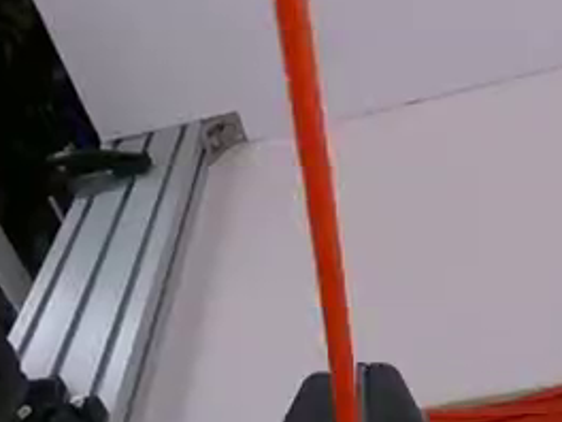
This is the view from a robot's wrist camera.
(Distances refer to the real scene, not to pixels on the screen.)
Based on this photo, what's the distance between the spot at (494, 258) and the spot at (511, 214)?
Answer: 5.5 centimetres
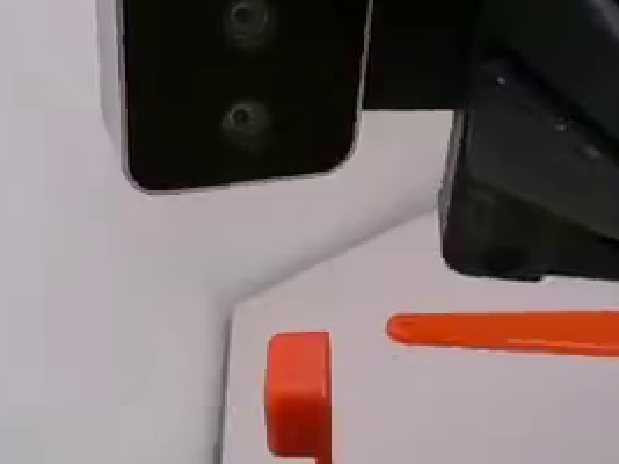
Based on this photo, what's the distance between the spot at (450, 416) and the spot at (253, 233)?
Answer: 38.9 centimetres
